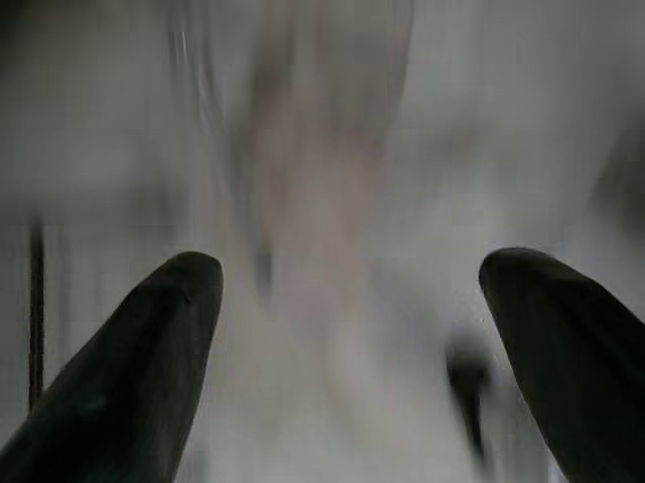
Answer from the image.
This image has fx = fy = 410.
* **3D dist the spot at (555, 431) to the spot at (424, 299) (cm):** 58
* **farthest of the spot at (315, 328) and the spot at (330, 76):** spot at (330, 76)
* **depth to the spot at (339, 399) (cm):** 63
* **the spot at (315, 328) to the spot at (474, 462) straight line (cm):** 30
* **the spot at (555, 431) depth from viewpoint (cm):** 7
* **straight-line distance the spot at (339, 399) to the spot at (347, 134) (cm):** 48
* **depth of the spot at (474, 462) (cm):** 58
* **the spot at (347, 134) vs the spot at (424, 299) farther:** spot at (347, 134)
